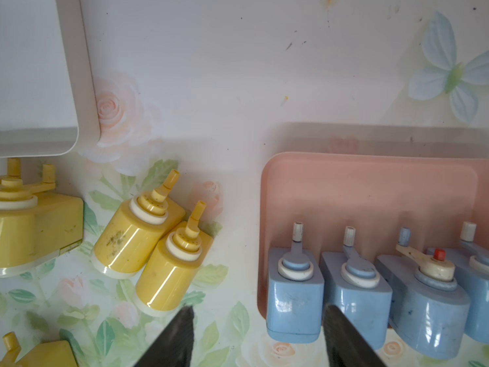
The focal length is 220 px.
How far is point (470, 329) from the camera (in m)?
0.212
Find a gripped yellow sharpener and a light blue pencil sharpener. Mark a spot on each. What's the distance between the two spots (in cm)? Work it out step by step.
Gripped yellow sharpener: pixel (150, 214), depth: about 20.3 cm
Light blue pencil sharpener: pixel (296, 279), depth: about 20.8 cm
Difference across the image: about 14.7 cm
Depth difference = 20.8 - 20.3 = 0.5 cm
Total distance = sqrt(difference across the image^2 + depth difference^2) = sqrt(14.7^2 + 0.5^2) = 14.7 cm
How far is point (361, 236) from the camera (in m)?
0.276
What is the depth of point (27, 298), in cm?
30.3
